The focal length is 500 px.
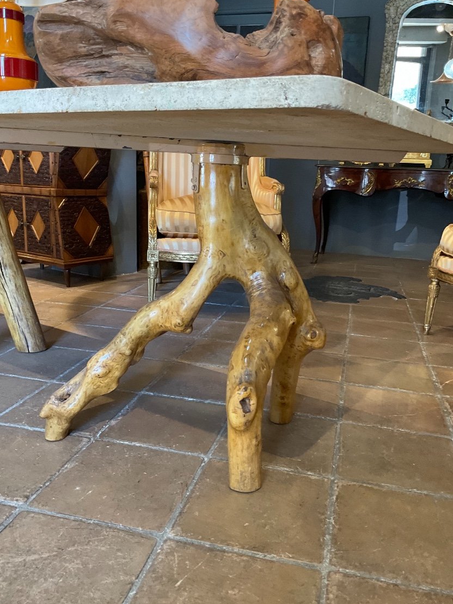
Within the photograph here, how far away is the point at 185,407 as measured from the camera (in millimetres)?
1486

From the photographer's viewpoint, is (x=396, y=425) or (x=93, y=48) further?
(x=396, y=425)

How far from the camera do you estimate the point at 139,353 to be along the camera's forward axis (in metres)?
1.29

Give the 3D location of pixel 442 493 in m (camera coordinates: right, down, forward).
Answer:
(0.48, 0.43, 1.11)

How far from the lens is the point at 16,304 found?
1.91 meters

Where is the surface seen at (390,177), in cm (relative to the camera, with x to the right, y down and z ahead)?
(126, -96, 381)

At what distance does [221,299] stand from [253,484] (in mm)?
1811

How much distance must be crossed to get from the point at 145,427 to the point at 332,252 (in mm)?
3757

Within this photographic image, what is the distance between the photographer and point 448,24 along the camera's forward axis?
13.8ft

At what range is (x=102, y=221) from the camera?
3.15 m

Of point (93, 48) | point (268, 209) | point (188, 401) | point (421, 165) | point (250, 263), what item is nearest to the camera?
point (93, 48)

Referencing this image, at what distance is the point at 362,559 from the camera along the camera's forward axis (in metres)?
0.90

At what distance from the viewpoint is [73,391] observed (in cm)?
129

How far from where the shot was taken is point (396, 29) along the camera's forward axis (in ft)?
14.1

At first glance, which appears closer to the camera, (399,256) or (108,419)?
(108,419)

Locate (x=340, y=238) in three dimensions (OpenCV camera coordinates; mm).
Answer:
(1098, -608, 4768)

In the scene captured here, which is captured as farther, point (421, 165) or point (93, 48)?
point (421, 165)

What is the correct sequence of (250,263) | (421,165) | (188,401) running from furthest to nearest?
(421,165), (188,401), (250,263)

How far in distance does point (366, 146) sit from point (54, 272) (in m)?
2.71

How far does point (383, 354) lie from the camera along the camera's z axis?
2022 millimetres

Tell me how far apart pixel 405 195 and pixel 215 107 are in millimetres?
4235

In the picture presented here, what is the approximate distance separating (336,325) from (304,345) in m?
1.18

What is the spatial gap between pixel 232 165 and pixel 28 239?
2.29 m
